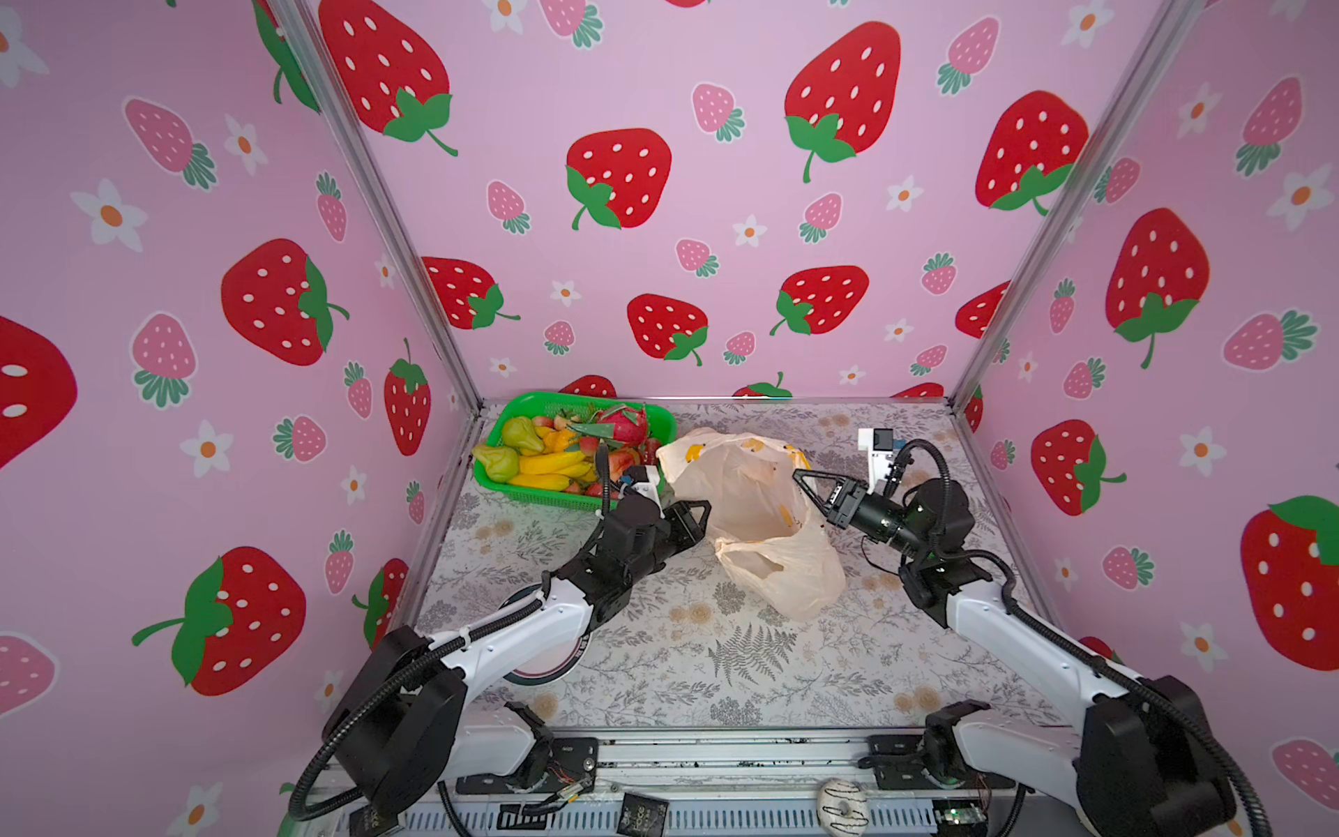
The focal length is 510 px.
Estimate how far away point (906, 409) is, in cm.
124.1
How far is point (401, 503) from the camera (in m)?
0.986
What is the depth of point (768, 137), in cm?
83.7
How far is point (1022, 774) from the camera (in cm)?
55.1
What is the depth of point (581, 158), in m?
0.862
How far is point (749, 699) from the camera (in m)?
0.819
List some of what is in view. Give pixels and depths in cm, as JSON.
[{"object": "white sprinkled donut", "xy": [842, 803], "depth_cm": 70.6}]
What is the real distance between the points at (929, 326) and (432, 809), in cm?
125.4
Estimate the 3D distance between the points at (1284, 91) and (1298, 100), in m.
0.023
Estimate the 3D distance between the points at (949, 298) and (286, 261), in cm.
115.8
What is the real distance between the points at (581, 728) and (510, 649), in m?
0.375
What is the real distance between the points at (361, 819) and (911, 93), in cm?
132.3
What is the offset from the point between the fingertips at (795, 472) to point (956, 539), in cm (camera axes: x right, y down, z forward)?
16.6, 7.5, -13.5
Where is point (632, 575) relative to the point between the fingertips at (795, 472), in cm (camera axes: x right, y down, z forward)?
-23.0, 13.1, -8.4
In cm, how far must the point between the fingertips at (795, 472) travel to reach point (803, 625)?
31.3
